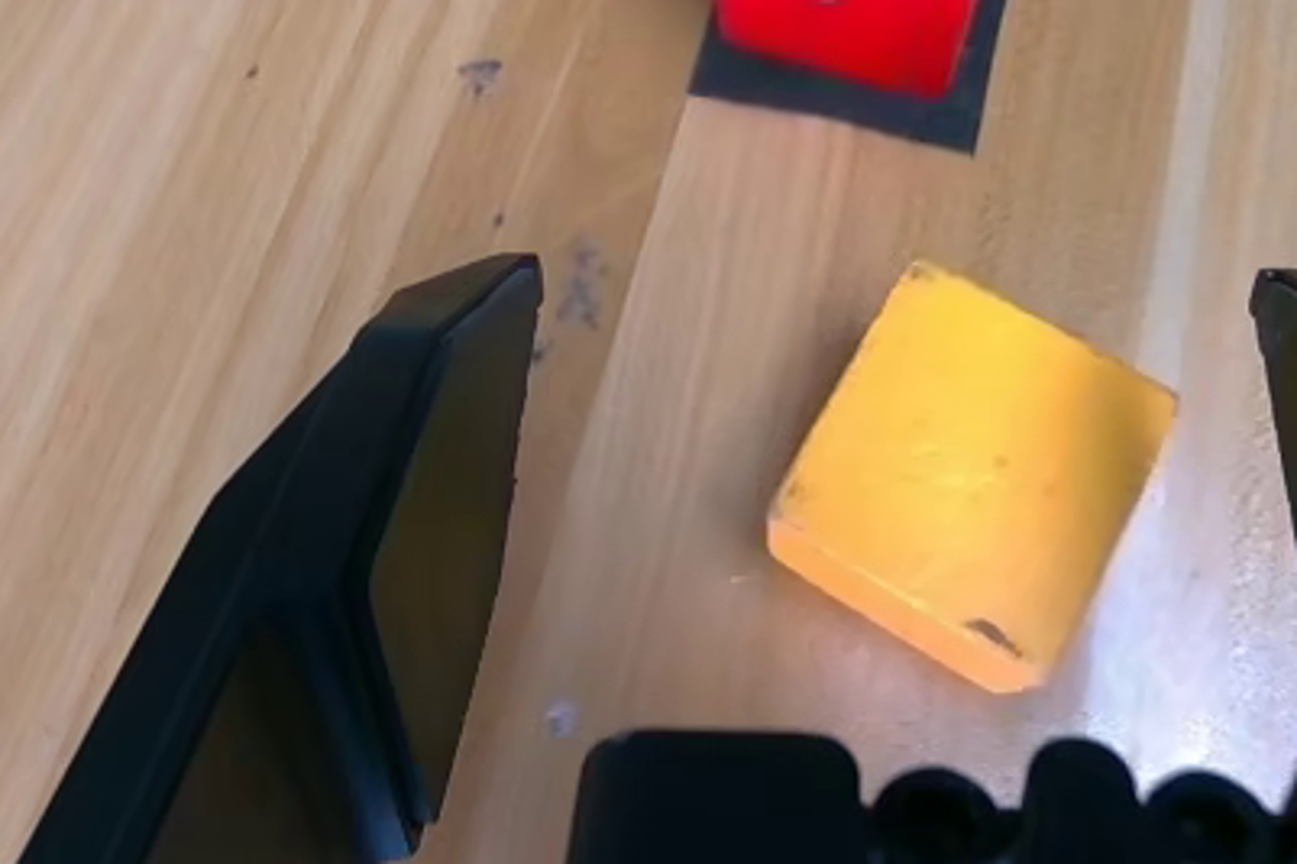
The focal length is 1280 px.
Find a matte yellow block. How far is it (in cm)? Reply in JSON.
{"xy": [968, 474], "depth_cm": 15.6}
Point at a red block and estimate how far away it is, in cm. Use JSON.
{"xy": [897, 27], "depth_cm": 20.2}
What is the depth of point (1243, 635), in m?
0.187
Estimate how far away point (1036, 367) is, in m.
0.161
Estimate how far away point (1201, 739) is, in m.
0.182
